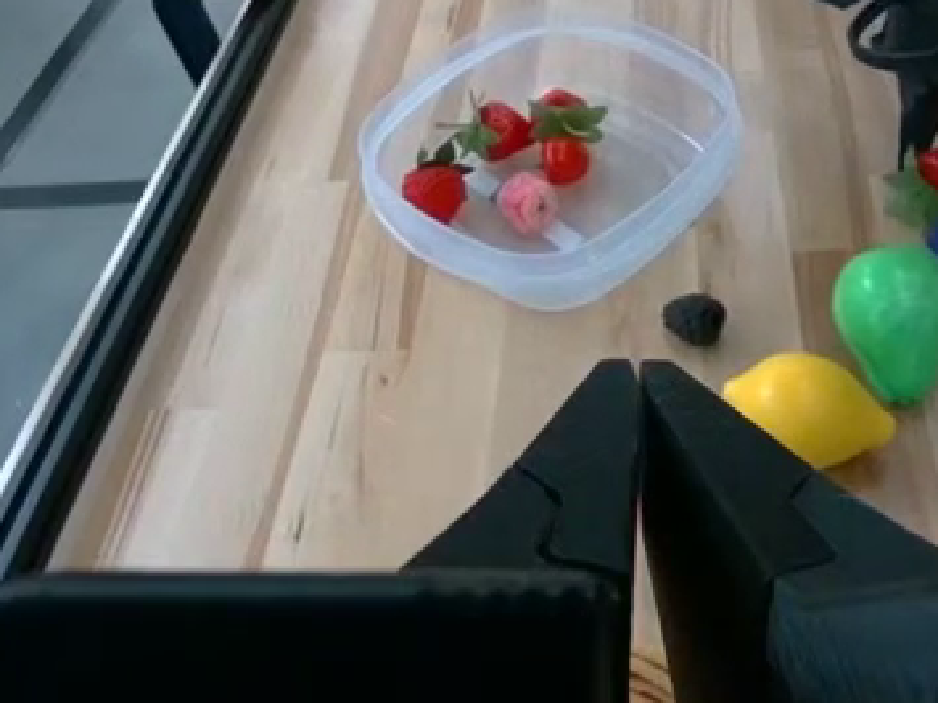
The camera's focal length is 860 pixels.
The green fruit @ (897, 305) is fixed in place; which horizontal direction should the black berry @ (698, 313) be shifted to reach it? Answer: right
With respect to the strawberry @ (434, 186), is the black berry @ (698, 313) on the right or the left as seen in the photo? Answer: right
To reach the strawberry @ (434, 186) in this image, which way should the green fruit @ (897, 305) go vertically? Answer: up
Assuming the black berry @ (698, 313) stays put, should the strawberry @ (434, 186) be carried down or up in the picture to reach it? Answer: down
